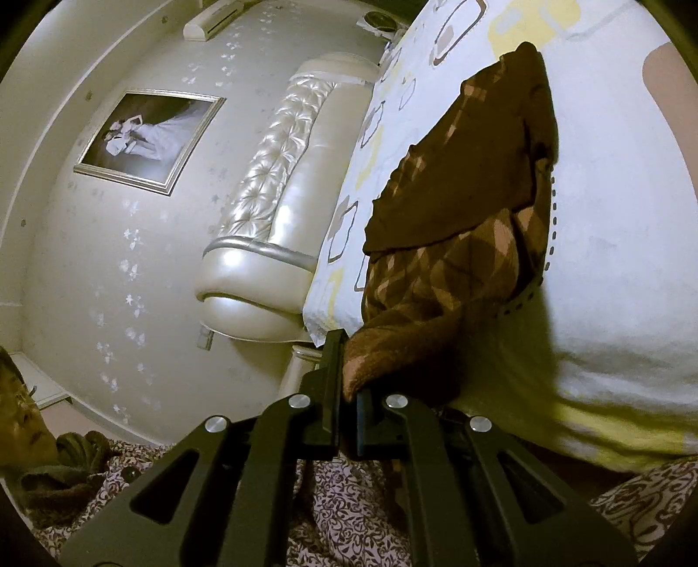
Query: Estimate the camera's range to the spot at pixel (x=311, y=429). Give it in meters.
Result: Estimated at 0.08 meters.
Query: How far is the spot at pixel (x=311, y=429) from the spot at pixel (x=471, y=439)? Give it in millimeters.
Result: roughly 50 millimeters
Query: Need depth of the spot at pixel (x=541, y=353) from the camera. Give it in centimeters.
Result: 14 centimeters.
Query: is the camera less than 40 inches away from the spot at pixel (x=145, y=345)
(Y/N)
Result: N
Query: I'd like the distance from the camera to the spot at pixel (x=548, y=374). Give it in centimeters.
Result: It's 13 centimeters away.
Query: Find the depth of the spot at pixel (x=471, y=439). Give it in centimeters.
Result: Estimated at 6 centimeters.
